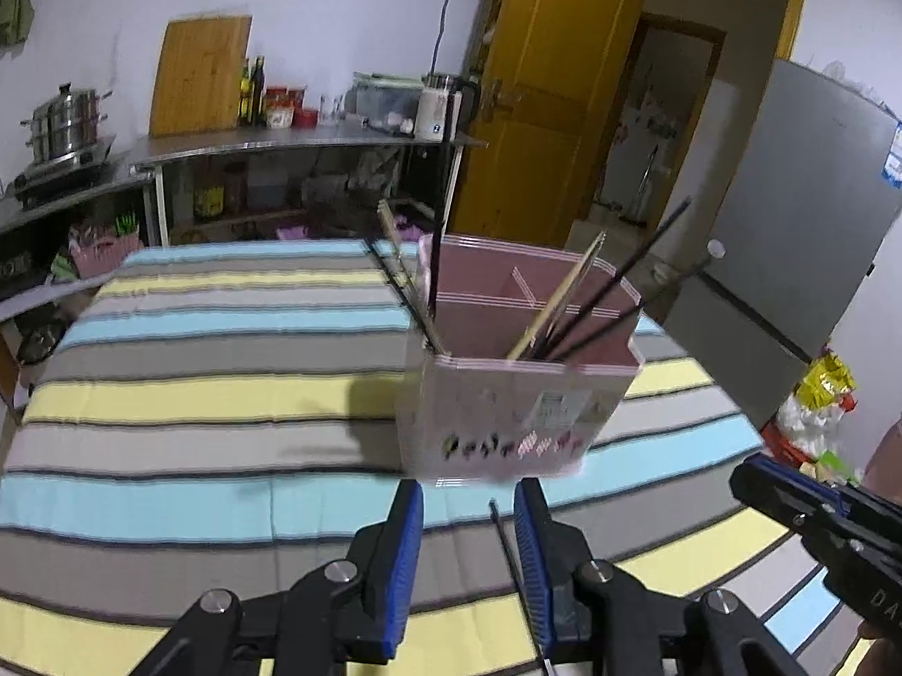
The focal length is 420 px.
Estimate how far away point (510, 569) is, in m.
0.250
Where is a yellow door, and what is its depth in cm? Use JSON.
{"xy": [555, 85], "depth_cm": 142.5}
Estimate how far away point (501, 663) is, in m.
0.202
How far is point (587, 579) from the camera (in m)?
0.074
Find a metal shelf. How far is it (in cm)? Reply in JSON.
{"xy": [268, 147], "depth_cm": 92.5}
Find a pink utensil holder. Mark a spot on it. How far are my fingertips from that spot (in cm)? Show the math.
Where the fingertips would meet: pixel (465, 492), depth: about 13.1 cm
Pink utensil holder: pixel (514, 385), depth: about 24.1 cm
Ahead = object depth - fingertip depth = 24.1 - 13.1 = 11.0 cm
Right of the fingertips: about 2.8 cm
Down from the fingertips: about -3.3 cm
Distance = sqrt(ahead^2 + right^2 + down^2) = sqrt(11.0^2 + 2.8^2 + (-3.3)^2) = 11.8 cm
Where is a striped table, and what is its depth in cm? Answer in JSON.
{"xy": [200, 392], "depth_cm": 29.1}
